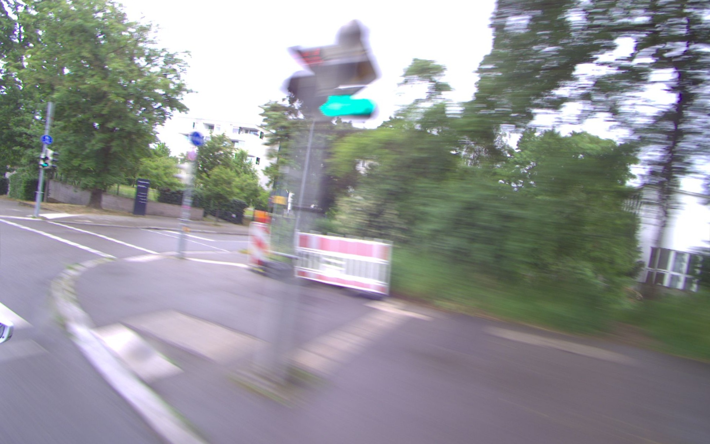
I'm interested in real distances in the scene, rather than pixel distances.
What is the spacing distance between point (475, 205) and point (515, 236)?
1.06 metres

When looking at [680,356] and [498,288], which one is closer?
[680,356]

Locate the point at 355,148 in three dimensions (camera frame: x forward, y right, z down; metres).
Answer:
(11.24, -0.04, -2.49)

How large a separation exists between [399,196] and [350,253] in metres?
4.70

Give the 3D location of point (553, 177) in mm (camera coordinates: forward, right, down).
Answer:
(6416, 3463, -921)

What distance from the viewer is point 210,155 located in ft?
125

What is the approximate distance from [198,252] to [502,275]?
36.6 feet

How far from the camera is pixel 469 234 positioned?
276 inches

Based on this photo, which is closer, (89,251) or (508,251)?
(508,251)

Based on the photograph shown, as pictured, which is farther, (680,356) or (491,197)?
(491,197)

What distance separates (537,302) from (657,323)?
187cm

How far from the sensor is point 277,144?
1676 cm

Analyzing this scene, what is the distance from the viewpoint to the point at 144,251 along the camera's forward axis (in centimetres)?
1186

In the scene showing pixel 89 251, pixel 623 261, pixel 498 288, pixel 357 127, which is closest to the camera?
pixel 357 127

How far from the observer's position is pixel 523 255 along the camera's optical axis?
20.5 ft

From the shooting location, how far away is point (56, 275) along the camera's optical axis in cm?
672

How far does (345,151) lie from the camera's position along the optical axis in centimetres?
1149

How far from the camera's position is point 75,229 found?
49.2 feet

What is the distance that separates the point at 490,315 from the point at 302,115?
4.96 m

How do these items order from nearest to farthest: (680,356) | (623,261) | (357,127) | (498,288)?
(357,127) → (680,356) → (498,288) → (623,261)

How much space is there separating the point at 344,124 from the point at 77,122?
24.9 metres

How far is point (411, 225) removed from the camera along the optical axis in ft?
39.3

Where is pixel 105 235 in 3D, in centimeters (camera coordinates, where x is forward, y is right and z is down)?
(1425, -980, 14)
